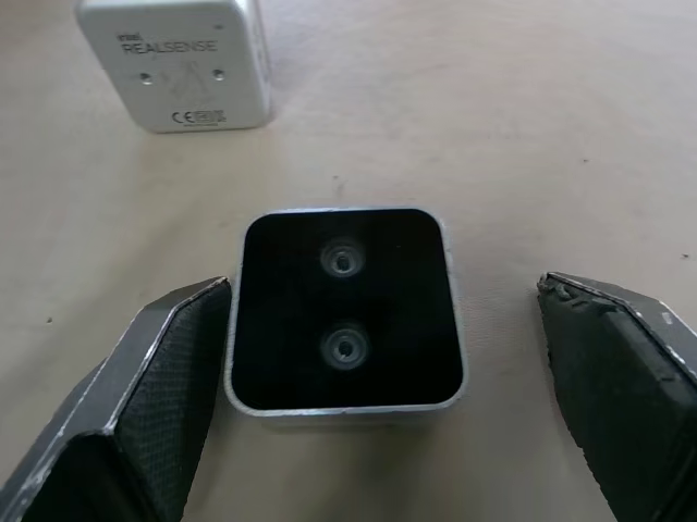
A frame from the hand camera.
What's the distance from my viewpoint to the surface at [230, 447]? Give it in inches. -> I'd estimate 3.5 inches.
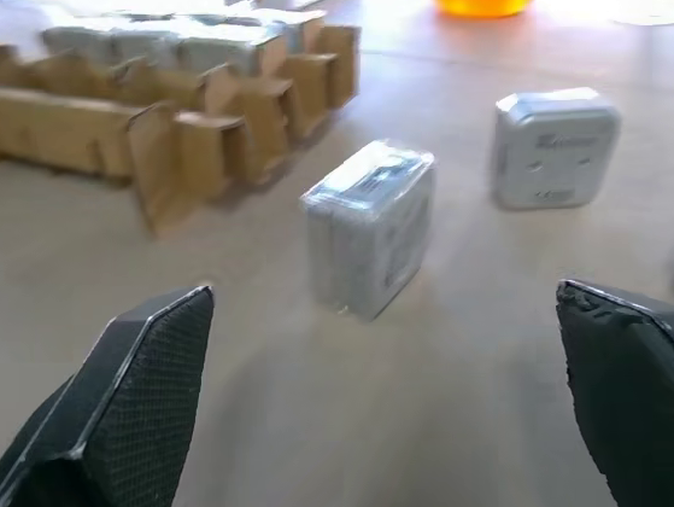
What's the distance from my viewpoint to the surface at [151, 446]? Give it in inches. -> I'd estimate 2.7 inches.
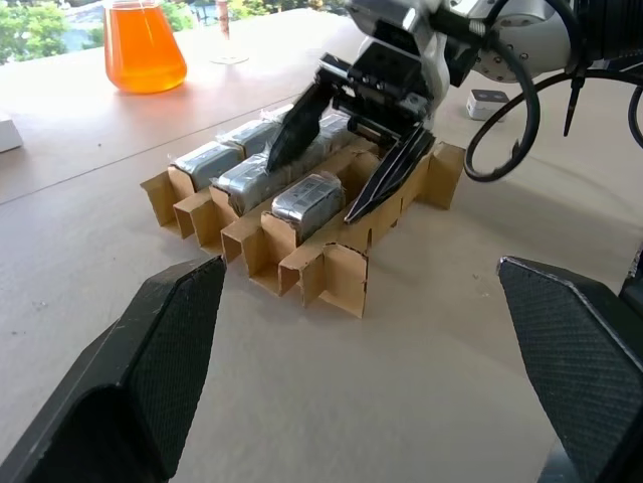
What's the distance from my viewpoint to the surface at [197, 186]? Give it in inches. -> I'd estimate 10.2 inches.
